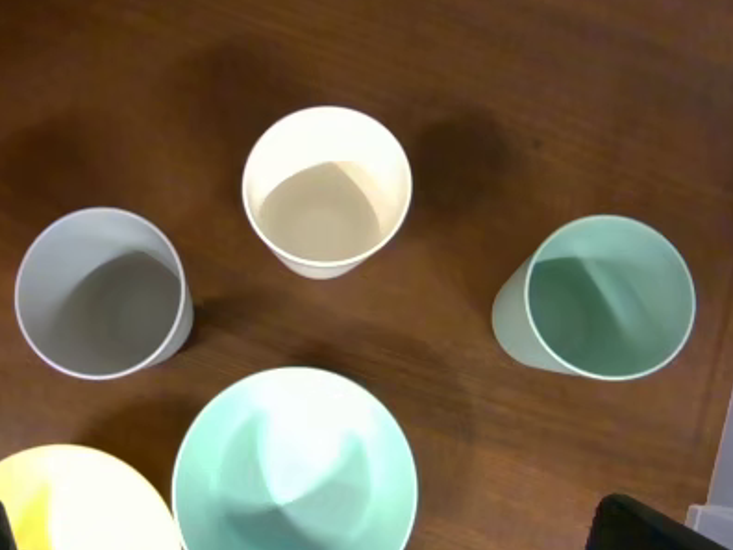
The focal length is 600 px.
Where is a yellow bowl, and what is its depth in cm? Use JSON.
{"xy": [87, 510], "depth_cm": 33.5}
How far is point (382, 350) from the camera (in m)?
0.35
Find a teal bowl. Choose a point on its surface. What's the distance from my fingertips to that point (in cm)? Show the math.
Where the fingertips would meet: at (303, 531), depth ≈ 9.5 cm
Teal bowl: at (297, 480), depth ≈ 33.9 cm
Forward = object depth - fingertip depth = 33.9 - 9.5 = 24.4 cm
Right of the fingertips ≈ -0.6 cm
Down from the fingertips ≈ 5.7 cm
Total distance = sqrt(forward^2 + right^2 + down^2) = sqrt(24.4^2 + (-0.6)^2 + 5.7^2) = 25.1 cm
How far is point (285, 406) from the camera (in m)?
0.34
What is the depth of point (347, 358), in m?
0.35
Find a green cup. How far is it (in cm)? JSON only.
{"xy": [593, 308], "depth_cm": 34.4}
